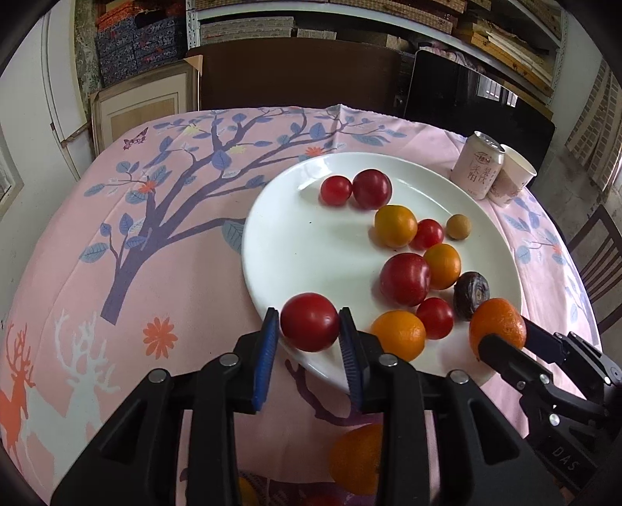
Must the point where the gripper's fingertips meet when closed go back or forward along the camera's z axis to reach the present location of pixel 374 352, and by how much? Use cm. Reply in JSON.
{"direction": "back", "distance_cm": 4.6}

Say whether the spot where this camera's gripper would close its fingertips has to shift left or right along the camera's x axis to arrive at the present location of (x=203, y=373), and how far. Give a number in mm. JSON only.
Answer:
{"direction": "left", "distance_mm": 36}

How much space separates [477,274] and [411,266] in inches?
2.66

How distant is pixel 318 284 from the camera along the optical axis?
0.183m

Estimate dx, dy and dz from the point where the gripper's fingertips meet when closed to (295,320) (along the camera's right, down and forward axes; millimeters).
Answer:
(-5, -5, -21)

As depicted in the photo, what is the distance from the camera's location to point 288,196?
0.713ft

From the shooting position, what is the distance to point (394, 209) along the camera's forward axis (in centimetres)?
19.0

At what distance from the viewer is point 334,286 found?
183 millimetres

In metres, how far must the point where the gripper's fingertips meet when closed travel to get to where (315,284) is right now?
0.054

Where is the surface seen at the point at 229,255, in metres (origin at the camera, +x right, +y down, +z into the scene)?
(-0.066, -0.001, 0.197)

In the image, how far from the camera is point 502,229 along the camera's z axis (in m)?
0.253

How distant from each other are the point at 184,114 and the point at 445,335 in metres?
0.554

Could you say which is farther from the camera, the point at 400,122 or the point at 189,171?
the point at 400,122

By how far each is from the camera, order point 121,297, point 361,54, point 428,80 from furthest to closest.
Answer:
point 428,80 → point 361,54 → point 121,297

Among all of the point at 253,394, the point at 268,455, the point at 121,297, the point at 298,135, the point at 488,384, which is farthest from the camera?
the point at 298,135

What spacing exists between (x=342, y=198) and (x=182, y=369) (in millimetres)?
200

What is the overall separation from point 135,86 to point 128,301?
1121mm

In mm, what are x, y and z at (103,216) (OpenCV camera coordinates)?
(-255, -50, 215)

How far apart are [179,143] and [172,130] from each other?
68 millimetres

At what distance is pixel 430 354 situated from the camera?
0.151 m

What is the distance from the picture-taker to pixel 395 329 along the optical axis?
128 mm

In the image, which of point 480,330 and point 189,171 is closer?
point 480,330

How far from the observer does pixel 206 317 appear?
164mm

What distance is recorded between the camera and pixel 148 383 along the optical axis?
0.198 ft

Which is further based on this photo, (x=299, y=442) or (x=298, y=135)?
(x=298, y=135)

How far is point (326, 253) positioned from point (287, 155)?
0.172m

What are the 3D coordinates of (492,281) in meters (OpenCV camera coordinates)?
(0.183, 0.024, 0.184)
